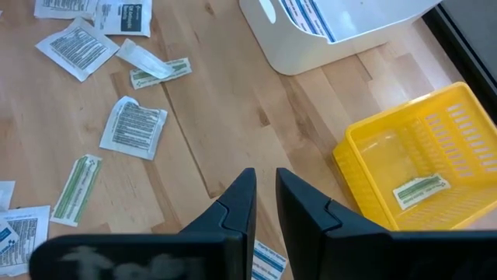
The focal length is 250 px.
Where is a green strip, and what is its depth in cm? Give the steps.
Location: (73, 181)
Edge pixels: (57, 217), (84, 156)
Size in the image = sqrt((84 - 57)^2 + (217 - 156)^2) = 67 px
Physical size ≈ 5.5 cm
Distance from the camera = focal length * physical size / size in the image = 250 * 5.5 / 67 = 20.5 cm
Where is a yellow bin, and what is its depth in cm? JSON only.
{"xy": [430, 137], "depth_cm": 28.9}
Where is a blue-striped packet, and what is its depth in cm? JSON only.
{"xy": [269, 261], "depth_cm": 22.9}
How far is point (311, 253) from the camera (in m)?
0.07
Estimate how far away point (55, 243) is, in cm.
3.5
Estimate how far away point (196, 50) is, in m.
0.28
